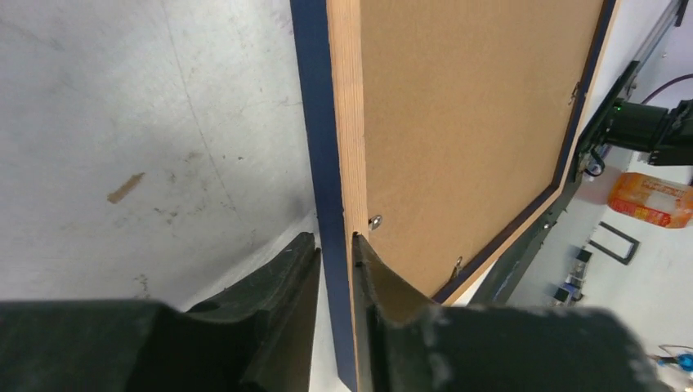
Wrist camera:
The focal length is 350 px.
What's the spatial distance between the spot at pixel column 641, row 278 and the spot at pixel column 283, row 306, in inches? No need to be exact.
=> about 99 inches
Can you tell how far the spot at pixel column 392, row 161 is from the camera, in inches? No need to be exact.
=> about 7 inches
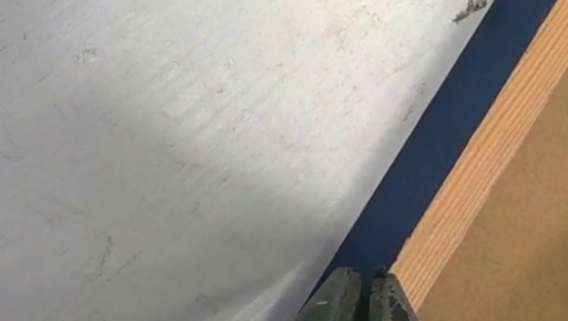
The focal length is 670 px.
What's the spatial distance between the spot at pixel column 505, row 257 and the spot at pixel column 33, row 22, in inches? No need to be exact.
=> about 5 inches
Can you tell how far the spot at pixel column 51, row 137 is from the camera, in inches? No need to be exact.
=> about 5 inches
